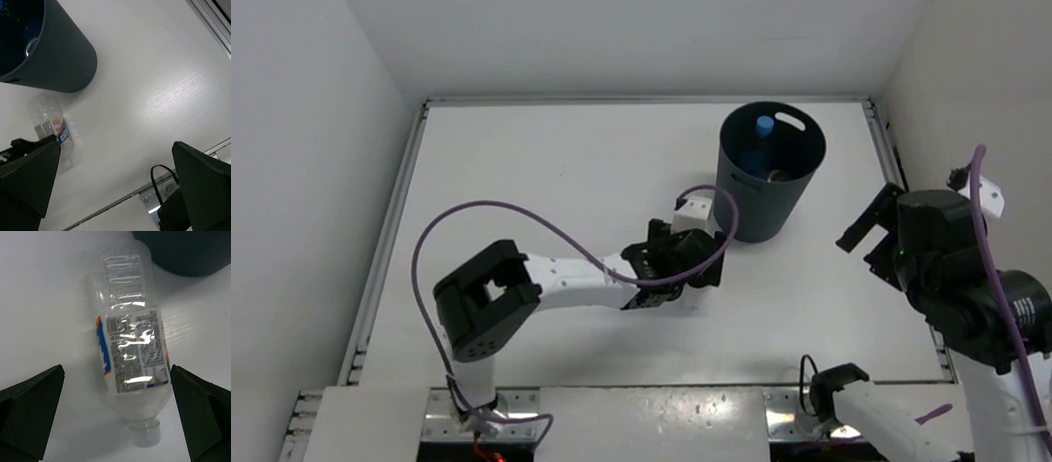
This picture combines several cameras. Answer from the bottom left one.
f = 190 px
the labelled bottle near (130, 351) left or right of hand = Right.
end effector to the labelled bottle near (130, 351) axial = 2 cm.
